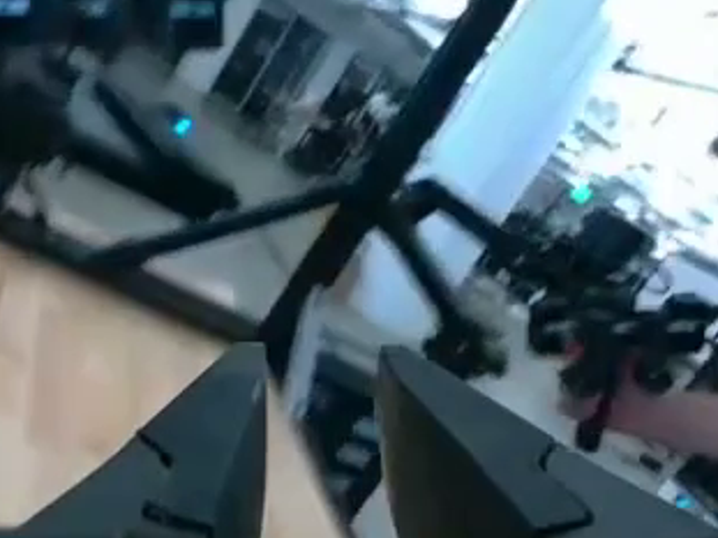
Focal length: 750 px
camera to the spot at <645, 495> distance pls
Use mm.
Somewhere near 70 mm.

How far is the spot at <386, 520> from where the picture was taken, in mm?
Somewhere near 590 mm.

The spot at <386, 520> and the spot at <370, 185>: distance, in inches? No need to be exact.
Approximately 14 in.

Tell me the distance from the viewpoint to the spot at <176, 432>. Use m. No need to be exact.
Its depth is about 0.07 m.

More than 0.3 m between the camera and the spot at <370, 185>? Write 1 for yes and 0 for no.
1

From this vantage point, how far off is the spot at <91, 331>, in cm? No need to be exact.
Looks like 53 cm.

